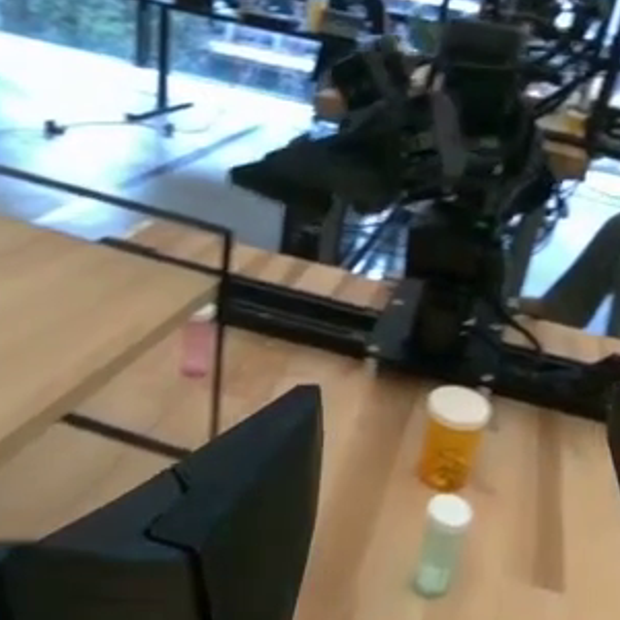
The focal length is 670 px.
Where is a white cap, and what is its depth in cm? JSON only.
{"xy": [460, 406], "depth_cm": 48.6}
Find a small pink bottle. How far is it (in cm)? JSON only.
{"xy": [194, 353], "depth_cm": 60.0}
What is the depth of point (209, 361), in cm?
59.2
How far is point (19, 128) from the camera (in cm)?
357.7
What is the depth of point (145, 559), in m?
0.053
